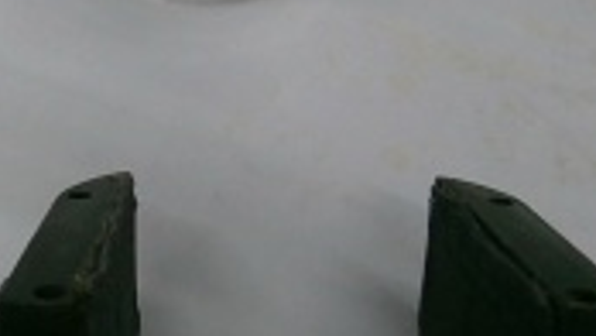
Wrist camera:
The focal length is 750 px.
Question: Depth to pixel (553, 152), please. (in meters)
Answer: about 0.131 meters

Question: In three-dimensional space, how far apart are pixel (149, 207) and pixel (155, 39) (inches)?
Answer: about 1.4 inches

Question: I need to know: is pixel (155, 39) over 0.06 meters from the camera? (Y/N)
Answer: Y

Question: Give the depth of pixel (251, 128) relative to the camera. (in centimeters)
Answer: about 12.7 centimeters

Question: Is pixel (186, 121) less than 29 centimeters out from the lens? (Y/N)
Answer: Y

